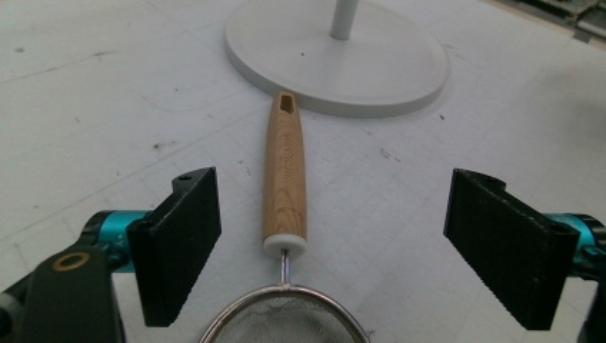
Now find how far the surface at [566, 133] is from the surface at [132, 66]. Use a full sentence.
Answer:
A straight line from the surface at [132, 66] to the surface at [566, 133] would be 35.8 centimeters long.
If I drew a straight line from the surface at [428, 192] to the surface at [308, 116], how long would it be? Use a full sentence.
Answer:
From the surface at [428, 192] to the surface at [308, 116] it is 9.7 centimeters.
How much farther from the viewer is the surface at [132, 66] than the surface at [30, 250]? Use a full sentence.
Answer:
Depth-wise, the surface at [132, 66] exceeds the surface at [30, 250] by 10.4 centimeters.
